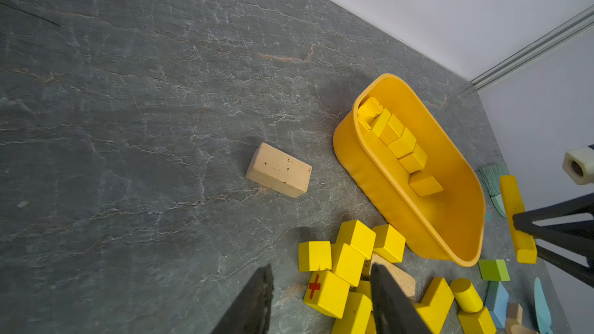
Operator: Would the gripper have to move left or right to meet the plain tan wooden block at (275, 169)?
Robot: left
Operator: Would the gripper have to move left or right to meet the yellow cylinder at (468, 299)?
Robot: right
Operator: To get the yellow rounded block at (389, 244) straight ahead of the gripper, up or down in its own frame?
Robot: down
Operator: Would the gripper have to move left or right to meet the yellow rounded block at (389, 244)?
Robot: right
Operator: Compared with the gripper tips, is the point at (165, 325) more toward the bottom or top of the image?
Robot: Bottom.
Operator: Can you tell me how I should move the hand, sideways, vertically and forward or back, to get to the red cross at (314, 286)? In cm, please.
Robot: 0.2 to the left, 11.4 down and 7.4 forward
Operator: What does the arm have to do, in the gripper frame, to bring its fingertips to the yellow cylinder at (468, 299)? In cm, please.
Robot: 20.9 to the right, 21.8 down and 12.5 forward
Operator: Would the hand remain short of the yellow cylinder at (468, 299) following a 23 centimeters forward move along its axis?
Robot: No.
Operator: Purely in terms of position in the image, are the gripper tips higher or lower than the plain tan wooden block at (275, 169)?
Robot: Lower.
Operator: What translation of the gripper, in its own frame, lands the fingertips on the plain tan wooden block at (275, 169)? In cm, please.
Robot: 4.0 to the left, 2.4 down and 12.7 forward
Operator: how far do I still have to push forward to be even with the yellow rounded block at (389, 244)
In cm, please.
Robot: 12.4
